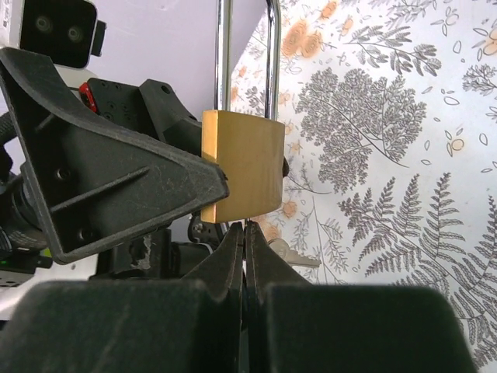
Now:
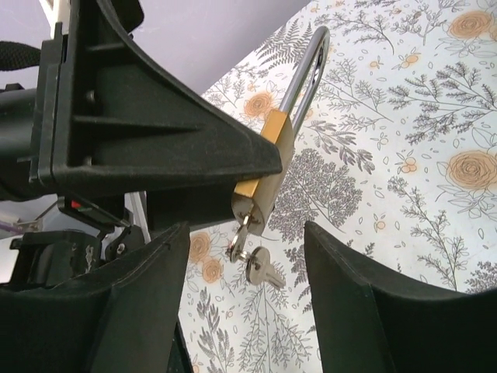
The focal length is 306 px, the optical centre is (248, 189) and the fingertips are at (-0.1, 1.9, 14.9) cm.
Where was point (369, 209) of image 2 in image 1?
[438, 126]
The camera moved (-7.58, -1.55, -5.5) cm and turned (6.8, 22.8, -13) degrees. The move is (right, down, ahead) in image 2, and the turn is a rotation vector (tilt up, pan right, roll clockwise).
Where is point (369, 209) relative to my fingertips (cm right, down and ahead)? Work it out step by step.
Same point in image 1: (438, 126)
Lens distortion: small
Without the rotation = (438, 126) rotated by (-6.8, -22.8, 13) degrees = (300, 194)
Disparity in x = 300 − 369 = -69 px
Pixels from centre = 300 − 248 = 52 px
Depth = (focal length × move right − pixels from centre × move ahead) ÷ disparity = (306 × (-7.58) − 52 × (-5.5)) ÷ (-69) = (-2319.48 − (-286)) ÷ (-69) = -2033.48 ÷ (-69) = 29.5 cm
Right of the camera = (x − centre x) × depth ÷ focal length = (369 − 248) × 29.5 ÷ 306 = 11.7 cm
Down from the camera = (y − centre y) × depth ÷ focal length = (209 − 189) × 29.5 ÷ 306 = 1.9 cm
From the fingertips = (right, down, depth) − fingertips = (11.7, 1.9, 29.5) − (-0.1, 1.9, 14.9) = (11.8, 0.0, 14.6) cm
Would closing now pinch that exact spot? no
